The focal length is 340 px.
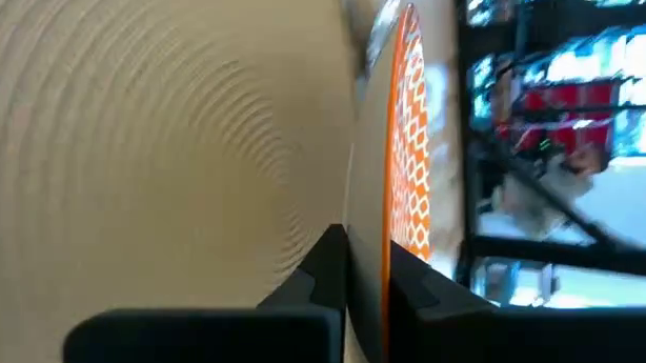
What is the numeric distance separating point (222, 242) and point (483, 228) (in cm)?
53.9

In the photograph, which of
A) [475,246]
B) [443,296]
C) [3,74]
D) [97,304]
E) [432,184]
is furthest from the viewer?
[475,246]

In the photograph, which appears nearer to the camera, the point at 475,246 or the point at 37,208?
the point at 37,208

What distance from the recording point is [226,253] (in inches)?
6.24

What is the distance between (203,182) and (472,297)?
0.117m

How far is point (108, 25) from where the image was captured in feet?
0.377

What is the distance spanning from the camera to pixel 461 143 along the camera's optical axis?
0.560m

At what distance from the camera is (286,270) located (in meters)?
0.197

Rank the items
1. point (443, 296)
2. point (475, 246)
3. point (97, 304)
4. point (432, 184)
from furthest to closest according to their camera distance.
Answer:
point (475, 246) → point (432, 184) → point (97, 304) → point (443, 296)

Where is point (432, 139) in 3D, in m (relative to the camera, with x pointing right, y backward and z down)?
(0.136, -0.422, -0.052)

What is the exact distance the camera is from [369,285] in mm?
74

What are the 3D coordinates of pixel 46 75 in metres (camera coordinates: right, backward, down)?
(-0.083, -0.102, -0.032)

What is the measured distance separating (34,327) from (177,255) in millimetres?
48

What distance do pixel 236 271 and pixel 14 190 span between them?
3.59 inches

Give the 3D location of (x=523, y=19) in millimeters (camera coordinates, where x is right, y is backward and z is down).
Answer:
(298, -501, -241)

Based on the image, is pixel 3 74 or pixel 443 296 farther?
pixel 3 74

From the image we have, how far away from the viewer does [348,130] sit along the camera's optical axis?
0.819ft

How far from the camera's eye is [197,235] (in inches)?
5.72

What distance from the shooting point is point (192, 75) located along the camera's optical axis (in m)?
0.142

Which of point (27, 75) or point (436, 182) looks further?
point (436, 182)

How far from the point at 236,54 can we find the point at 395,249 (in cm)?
12.2

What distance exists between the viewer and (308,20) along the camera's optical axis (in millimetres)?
205

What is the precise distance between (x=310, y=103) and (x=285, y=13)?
52 millimetres
